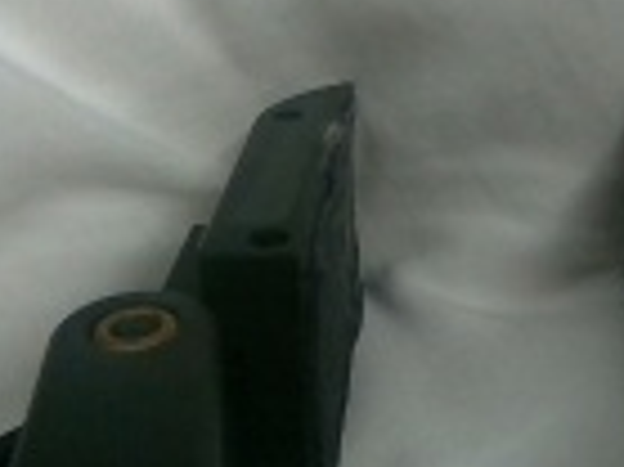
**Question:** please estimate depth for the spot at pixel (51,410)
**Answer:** 0.065m.

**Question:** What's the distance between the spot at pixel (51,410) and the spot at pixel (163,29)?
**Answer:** 0.058m.

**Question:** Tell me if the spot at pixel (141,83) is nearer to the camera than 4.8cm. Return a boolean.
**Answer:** False

